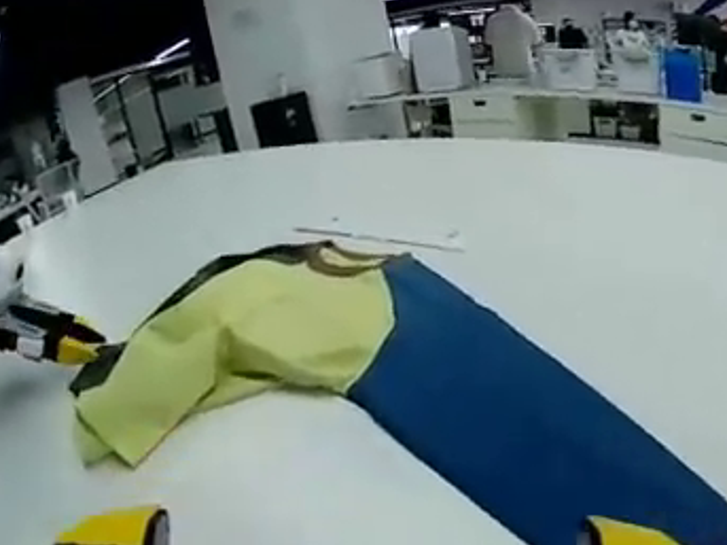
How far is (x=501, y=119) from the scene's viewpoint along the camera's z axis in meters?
2.214

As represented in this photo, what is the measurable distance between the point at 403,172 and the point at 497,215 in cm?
31.1

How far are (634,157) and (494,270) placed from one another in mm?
575

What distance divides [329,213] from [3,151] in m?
6.047

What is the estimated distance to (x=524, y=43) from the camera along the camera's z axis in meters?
3.573

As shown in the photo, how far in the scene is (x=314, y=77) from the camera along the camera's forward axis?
2.819 metres

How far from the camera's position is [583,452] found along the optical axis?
22.6cm

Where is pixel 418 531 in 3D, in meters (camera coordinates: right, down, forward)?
(0.029, 0.135, 0.206)

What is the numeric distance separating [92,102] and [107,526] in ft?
22.060

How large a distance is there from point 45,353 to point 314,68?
111.42 inches

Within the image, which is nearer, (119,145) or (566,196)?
(566,196)

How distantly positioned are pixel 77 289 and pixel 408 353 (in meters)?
0.614

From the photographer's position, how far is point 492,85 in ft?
7.962

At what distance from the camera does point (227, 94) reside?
3.319m

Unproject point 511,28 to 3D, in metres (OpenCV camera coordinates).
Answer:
(1.361, -2.296, 3.564)

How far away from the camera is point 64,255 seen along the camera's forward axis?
887mm

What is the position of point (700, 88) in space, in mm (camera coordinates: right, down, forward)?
(1628, -943, 1589)

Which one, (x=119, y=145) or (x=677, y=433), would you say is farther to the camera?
(x=119, y=145)

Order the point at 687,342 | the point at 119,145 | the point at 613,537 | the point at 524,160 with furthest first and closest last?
the point at 119,145 > the point at 524,160 > the point at 687,342 > the point at 613,537

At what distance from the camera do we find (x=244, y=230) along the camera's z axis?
2.351ft

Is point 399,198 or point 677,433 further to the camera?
point 399,198

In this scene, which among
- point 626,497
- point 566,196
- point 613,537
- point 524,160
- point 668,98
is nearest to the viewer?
point 613,537

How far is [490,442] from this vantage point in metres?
0.250
